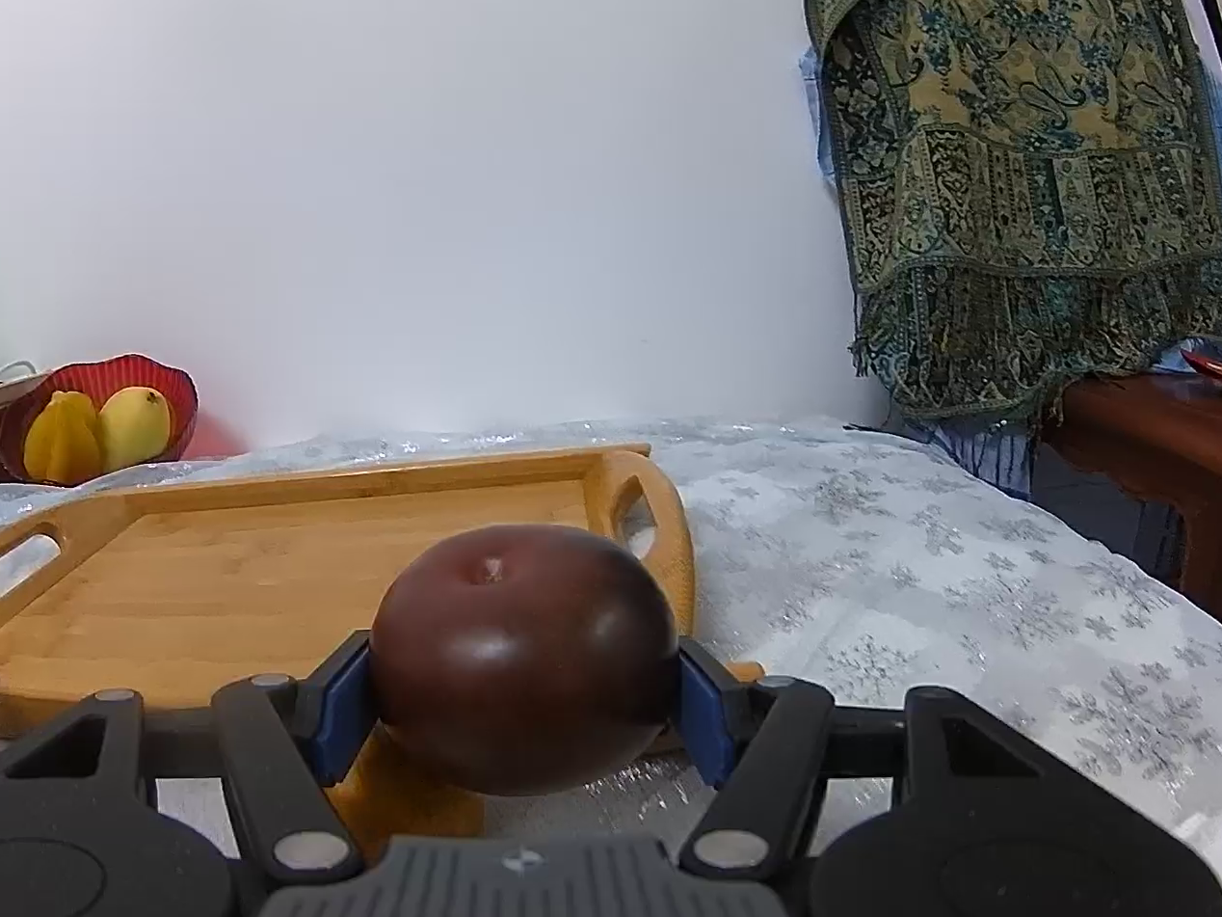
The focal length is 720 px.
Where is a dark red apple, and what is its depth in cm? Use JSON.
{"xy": [524, 650], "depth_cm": 11.4}
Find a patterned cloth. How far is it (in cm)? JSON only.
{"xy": [1022, 132], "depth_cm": 56.2}
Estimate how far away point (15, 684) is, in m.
0.21
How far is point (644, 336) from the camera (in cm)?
74.2
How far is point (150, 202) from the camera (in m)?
0.71
